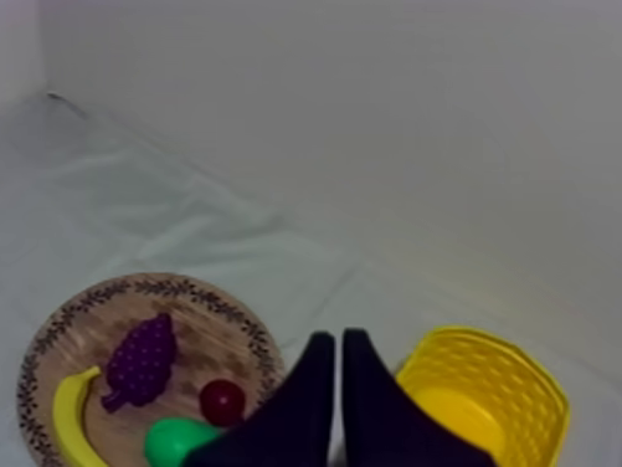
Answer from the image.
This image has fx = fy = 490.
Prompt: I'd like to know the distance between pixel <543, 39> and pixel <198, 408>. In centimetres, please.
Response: ~52.2 cm

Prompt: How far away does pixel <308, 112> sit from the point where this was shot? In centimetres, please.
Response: About 60.6 cm.

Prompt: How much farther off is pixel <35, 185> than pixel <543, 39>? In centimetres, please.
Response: Pixel <35, 185> is 25.8 cm farther back.

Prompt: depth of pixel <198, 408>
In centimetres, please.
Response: The depth is 48.1 cm.

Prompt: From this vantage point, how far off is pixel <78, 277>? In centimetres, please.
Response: Its depth is about 57.6 cm.

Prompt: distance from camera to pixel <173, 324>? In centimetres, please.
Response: Roughly 54.9 cm.

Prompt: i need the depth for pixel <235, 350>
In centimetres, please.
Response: Pixel <235, 350> sits about 53.3 cm away.

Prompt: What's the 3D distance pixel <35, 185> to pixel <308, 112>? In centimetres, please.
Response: About 44.7 cm, straight-line.

